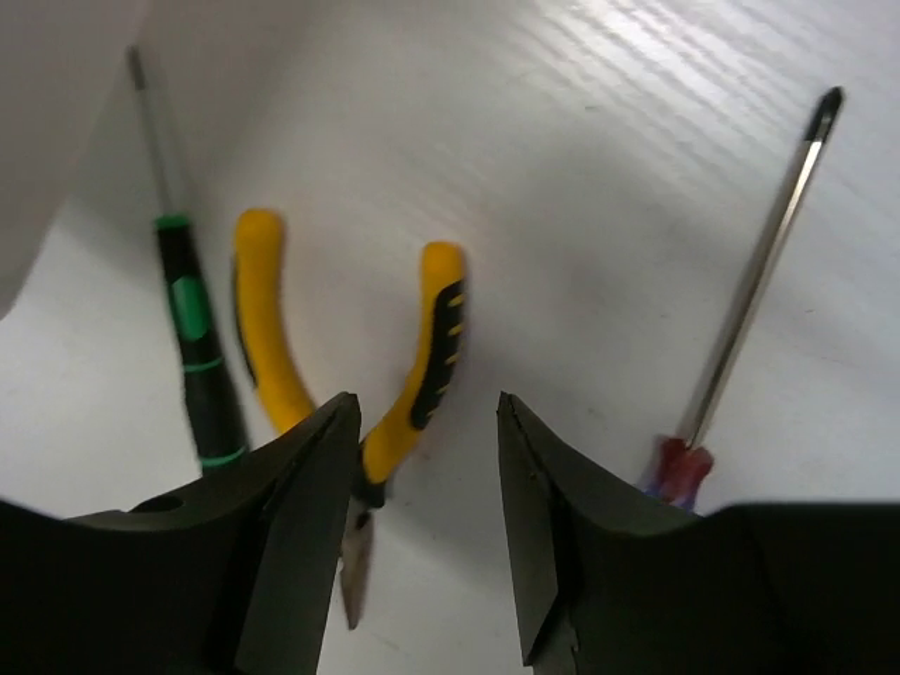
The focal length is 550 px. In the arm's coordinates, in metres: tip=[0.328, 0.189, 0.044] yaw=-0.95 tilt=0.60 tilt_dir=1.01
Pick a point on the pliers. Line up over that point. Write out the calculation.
Pliers: at (286, 400)
Going straight down, the gripper lands at: (443, 383)
Offset right in the image ≈ -0.055 m
Offset up in the image ≈ -0.013 m
Image right, in the arm's axes = (cos(yaw), sin(yaw)) = (cos(-0.95), sin(-0.95)) = (0.582, -0.813)
Image up, in the arm's axes = (-sin(yaw), cos(yaw)) = (0.813, 0.582)
Move = offset right × image right + offset up × image up = -0.055 × (0.582, -0.813) + (-0.013) × (0.813, 0.582) = (-0.043, 0.037) m
Target = tip + move = (0.328, 0.189) + (-0.043, 0.037) = (0.285, 0.226) m
Distance to move = √((-0.043)² + 0.037²) = 0.057 m
Lined up before the move (within 0.02 m)? 0.057 ≥ 0.02, so no
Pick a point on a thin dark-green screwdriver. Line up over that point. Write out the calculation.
Thin dark-green screwdriver: at (211, 400)
Going straight down, the gripper lands at: (443, 383)
Offset right in the image ≈ -0.084 m
Offset up in the image ≈ -0.016 m
Image right, in the arm's axes = (cos(yaw), sin(yaw)) = (cos(-0.95), sin(-0.95)) = (0.582, -0.813)
Image up, in the arm's axes = (-sin(yaw), cos(yaw)) = (0.813, 0.582)
Move = offset right × image right + offset up × image up = -0.084 × (0.582, -0.813) + (-0.016) × (0.813, 0.582) = (-0.062, 0.059) m
Target = tip + move = (0.328, 0.189) + (-0.062, 0.059) = (0.266, 0.248) m
Distance to move = √((-0.062)² + 0.059²) = 0.086 m
Lined up before the move (within 0.02 m)? 0.086 ≥ 0.02, so no
